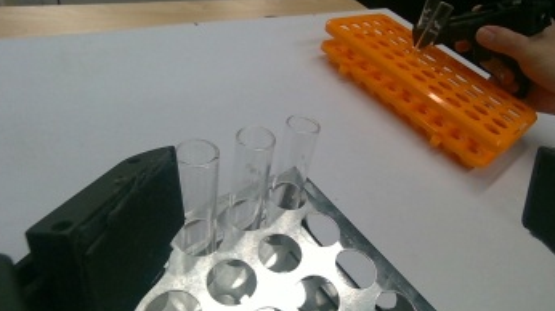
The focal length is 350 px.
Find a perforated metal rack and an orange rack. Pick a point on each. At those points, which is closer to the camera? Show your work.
Perforated metal rack: pixel (295, 284), depth: about 13.7 cm
Orange rack: pixel (472, 119), depth: about 33.6 cm
Comparison: 13.7 < 33.6
Closer: perforated metal rack
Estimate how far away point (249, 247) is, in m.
0.14
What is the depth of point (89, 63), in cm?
31.2
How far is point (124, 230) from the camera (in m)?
0.07
